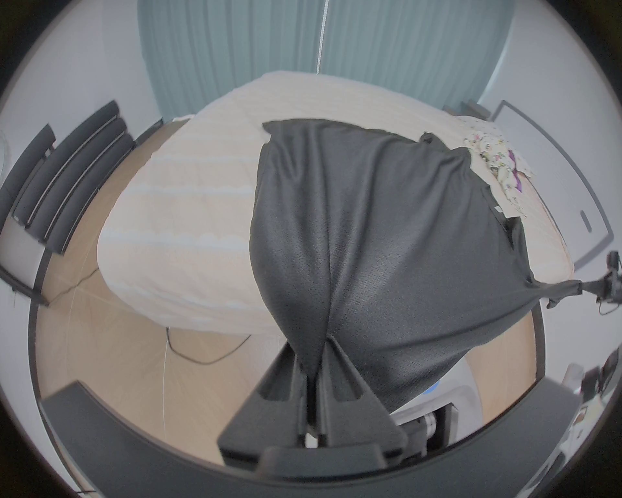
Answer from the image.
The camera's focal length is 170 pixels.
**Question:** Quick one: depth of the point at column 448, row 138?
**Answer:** Somewhere near 474 millimetres.

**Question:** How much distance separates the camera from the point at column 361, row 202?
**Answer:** Roughly 197 millimetres from the viewpoint.

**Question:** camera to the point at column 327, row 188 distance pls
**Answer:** Approximately 203 millimetres.

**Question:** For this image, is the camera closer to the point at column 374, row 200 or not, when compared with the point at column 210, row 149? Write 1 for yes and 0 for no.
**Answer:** 1

